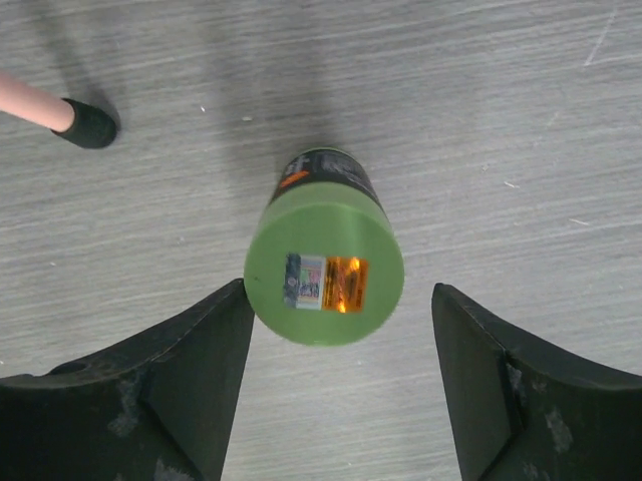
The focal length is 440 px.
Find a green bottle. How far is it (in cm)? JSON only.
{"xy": [323, 273], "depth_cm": 13.2}
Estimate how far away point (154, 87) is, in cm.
20.9
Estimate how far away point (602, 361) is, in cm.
28.2
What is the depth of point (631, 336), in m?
0.276
